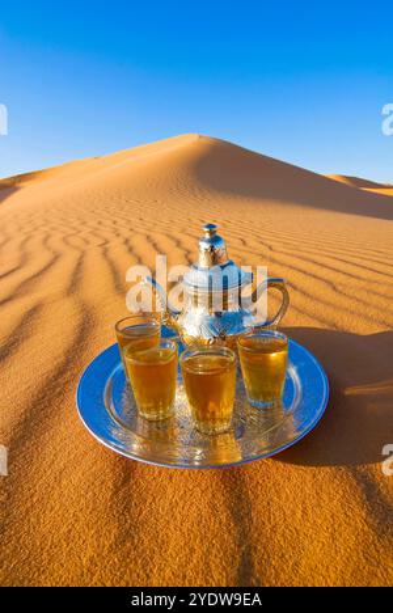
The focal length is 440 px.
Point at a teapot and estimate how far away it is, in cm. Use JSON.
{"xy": [216, 296], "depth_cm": 60.8}
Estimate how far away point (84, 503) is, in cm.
43.8
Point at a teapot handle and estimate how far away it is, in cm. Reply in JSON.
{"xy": [284, 301], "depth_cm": 63.4}
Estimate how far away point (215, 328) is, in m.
0.607
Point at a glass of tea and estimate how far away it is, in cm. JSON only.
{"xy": [210, 387], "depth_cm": 48.9}
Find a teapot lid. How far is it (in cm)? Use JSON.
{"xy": [215, 265], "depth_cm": 62.1}
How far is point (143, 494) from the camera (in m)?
0.444
